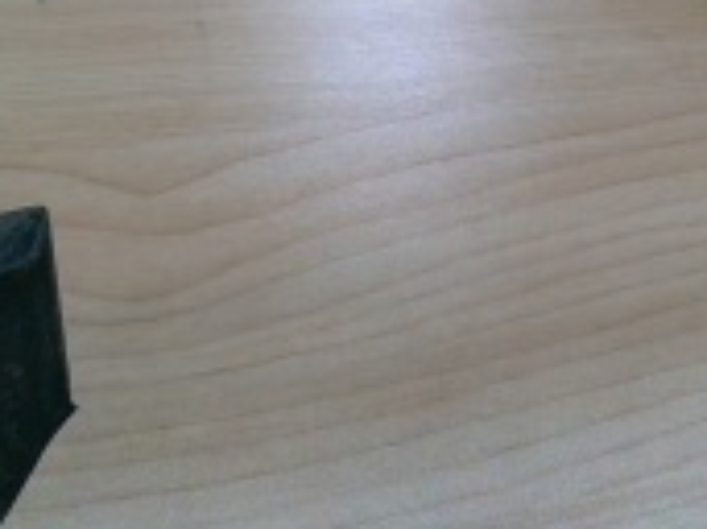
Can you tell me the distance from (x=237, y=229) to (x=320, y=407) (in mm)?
40

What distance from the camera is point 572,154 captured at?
0.593 feet

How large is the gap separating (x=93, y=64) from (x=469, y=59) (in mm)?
83

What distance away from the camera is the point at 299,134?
0.182 meters

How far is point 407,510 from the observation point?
130 mm

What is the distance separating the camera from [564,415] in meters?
0.141

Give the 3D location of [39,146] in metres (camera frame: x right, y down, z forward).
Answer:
(-0.061, -0.023, 0.176)

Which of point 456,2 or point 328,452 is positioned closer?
point 328,452

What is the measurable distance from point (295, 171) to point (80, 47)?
62 mm

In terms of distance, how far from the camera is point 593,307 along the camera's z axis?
6.13 inches

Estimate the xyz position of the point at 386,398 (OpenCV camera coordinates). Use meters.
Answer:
(0.005, 0.021, 0.142)

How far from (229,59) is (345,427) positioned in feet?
0.310

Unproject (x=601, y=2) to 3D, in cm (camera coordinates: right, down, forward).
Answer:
(6.1, -6.5, 21.8)

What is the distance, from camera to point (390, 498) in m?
0.131

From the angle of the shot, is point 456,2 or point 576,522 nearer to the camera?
point 576,522

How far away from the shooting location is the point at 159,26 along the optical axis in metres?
0.203

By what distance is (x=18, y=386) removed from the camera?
0.088m

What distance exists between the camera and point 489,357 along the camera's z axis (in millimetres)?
148

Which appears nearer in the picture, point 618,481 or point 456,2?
point 618,481

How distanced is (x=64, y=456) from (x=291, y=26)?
11.3cm

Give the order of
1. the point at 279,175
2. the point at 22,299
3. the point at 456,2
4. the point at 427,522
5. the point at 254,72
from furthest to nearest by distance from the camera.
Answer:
1. the point at 456,2
2. the point at 254,72
3. the point at 279,175
4. the point at 427,522
5. the point at 22,299

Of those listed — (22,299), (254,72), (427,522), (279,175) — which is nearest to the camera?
(22,299)

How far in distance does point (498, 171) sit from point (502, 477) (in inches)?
2.61
